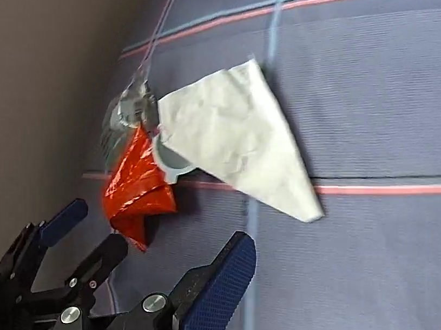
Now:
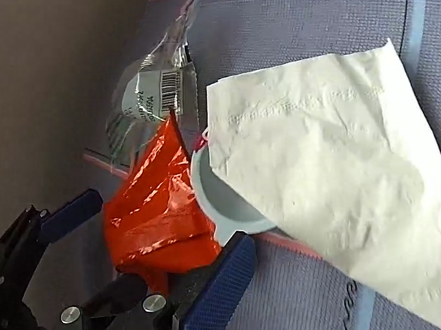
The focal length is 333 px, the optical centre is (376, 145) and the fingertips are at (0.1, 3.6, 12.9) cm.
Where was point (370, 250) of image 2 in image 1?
[245, 171]
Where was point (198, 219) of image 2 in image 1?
[159, 177]
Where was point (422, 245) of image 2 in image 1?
[273, 164]
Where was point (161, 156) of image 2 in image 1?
[136, 145]
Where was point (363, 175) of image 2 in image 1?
[240, 131]
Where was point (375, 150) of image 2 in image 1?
[246, 117]
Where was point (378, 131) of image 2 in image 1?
[247, 107]
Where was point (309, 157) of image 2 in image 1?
[212, 127]
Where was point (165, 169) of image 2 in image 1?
[138, 153]
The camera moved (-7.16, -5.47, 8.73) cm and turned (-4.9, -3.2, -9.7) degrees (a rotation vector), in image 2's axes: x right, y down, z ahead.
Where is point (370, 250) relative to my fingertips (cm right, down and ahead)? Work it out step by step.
Match in image 1: (245, 171)
Lens distortion: small
Without the rotation = (245, 171) rotated by (4.9, 3.2, 9.7) degrees = (266, 122)
Disparity in y = 122 - 250 = -128 px
Pixels from centre = 122 - 145 = -23 px
Depth = (focal length * move down - pixels from centre * move ahead) / disparity = (333 * (-5.47) - (-23) * 8.73) / (-128) = (-1821.51 - (-200.79)) / (-128) = -1620.72 / (-128) = 12.7 cm
Right of the camera = (x - centre x) * depth / focal length = (370 - 376) * 12.7 / 333 = -0.2 cm
Down from the camera = (y - centre y) * depth / focal length = (250 - 145) * 12.7 / 333 = 4.0 cm
From the fingertips = (right, down, depth) - fingertips = (-0.2, 4.0, 12.7) - (0.1, 3.6, 12.9) = (-0.3, 0.4, -0.2) cm
Between the fingers? yes
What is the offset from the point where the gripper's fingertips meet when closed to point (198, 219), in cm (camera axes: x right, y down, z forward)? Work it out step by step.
Match in image 1: (159, 177)
Lens distortion: too large to triangulate
Depth by eye ≈ 12.8 cm
Right of the camera ≈ -7.8 cm
Down from the camera ≈ 3.2 cm
From the fingertips = (right, down, depth) - fingertips = (-7.8, 3.2, 12.8) - (0.1, 3.6, 12.9) = (-7.9, -0.4, -0.1) cm
Between the fingers? no
